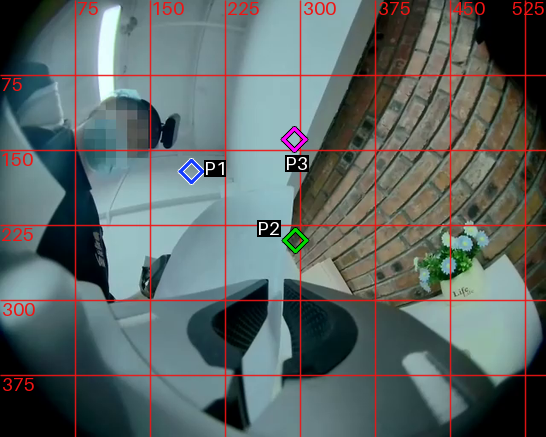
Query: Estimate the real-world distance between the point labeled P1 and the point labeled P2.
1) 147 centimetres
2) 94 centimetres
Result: 1
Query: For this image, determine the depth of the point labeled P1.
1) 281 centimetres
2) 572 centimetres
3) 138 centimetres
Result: 3
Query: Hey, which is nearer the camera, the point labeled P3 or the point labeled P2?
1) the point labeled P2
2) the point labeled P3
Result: 2
